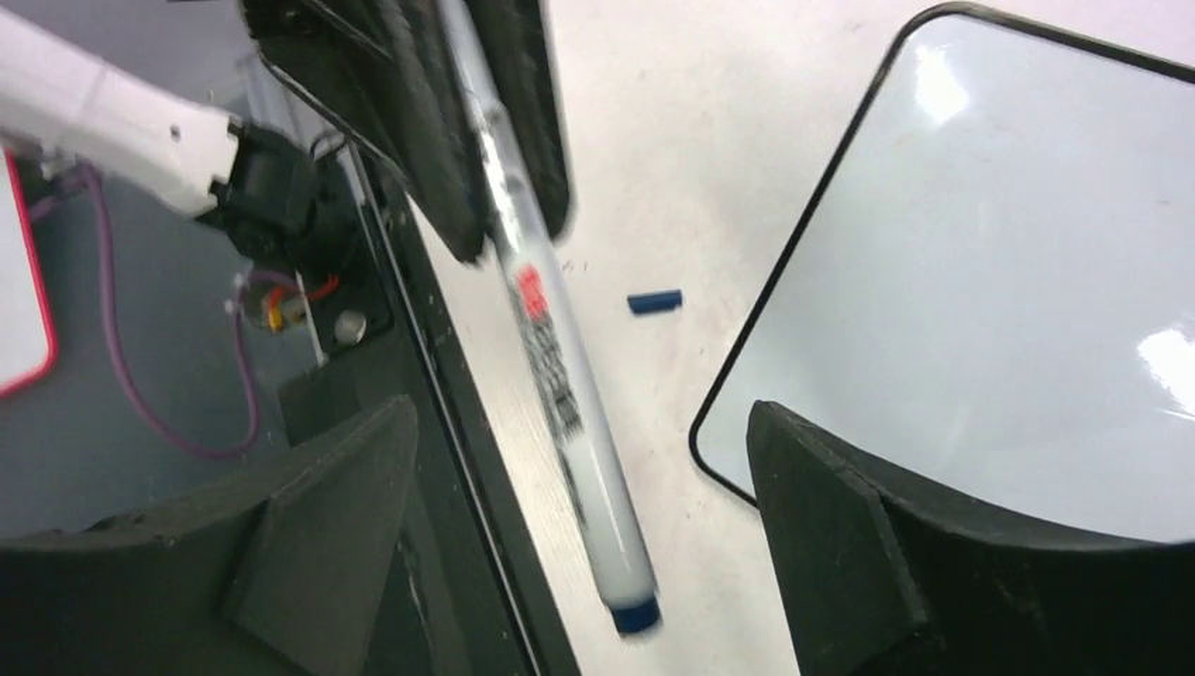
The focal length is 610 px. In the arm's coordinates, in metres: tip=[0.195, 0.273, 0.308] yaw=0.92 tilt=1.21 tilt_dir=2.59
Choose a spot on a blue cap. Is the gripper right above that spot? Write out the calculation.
Blue cap: at (636, 618)
Where the gripper would land: (580, 412)
Error right in the image ≈ 0.018 m
Error up in the image ≈ -0.043 m
Image right, in the arm's axes = (cos(yaw), sin(yaw)) = (cos(0.92), sin(0.92)) = (0.606, 0.796)
Image up, in the arm's axes = (-sin(yaw), cos(yaw)) = (-0.796, 0.606)
Move = error right × image right + error up × image up = 0.018 × (0.606, 0.796) + (-0.043) × (-0.796, 0.606) = (0.045, -0.012) m
Target = tip + move = (0.195, 0.273) + (0.045, -0.012) = (0.240, 0.261) m
Distance to move = √(0.045² + (-0.012)²) = 0.047 m
Lined up (within 0.02 m)? 0.047 ≥ 0.02, so no
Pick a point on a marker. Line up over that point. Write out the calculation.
Marker: at (620, 564)
Where the gripper would land: (580, 412)
Error right in the image ≈ 0.016 m
Error up in the image ≈ -0.033 m
Image right, in the arm's axes = (cos(yaw), sin(yaw)) = (cos(0.92), sin(0.92)) = (0.606, 0.796)
Image up, in the arm's axes = (-sin(yaw), cos(yaw)) = (-0.796, 0.606)
Move = error right × image right + error up × image up = 0.016 × (0.606, 0.796) + (-0.033) × (-0.796, 0.606) = (0.036, -0.007) m
Target = tip + move = (0.195, 0.273) + (0.036, -0.007) = (0.231, 0.266) m
Distance to move = √(0.036² + (-0.007)²) = 0.037 m
Lined up already (within 0.02 m)? 0.037 ≥ 0.02, so no
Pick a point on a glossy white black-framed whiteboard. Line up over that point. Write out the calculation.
Glossy white black-framed whiteboard: at (968, 330)
Where the gripper would land: (580, 412)
Error right in the image ≈ 0.156 m
Error up in the image ≈ 0.075 m
Image right, in the arm's axes = (cos(yaw), sin(yaw)) = (cos(0.92), sin(0.92)) = (0.606, 0.796)
Image up, in the arm's axes = (-sin(yaw), cos(yaw)) = (-0.796, 0.606)
Move = error right × image right + error up × image up = 0.156 × (0.606, 0.796) + 0.075 × (-0.796, 0.606) = (0.035, 0.170) m
Target = tip + move = (0.195, 0.273) + (0.035, 0.170) = (0.230, 0.443) m
Distance to move = √(0.035² + 0.170²) = 0.174 m
Lined up already (within 0.02 m)? 0.174 ≥ 0.02, so no
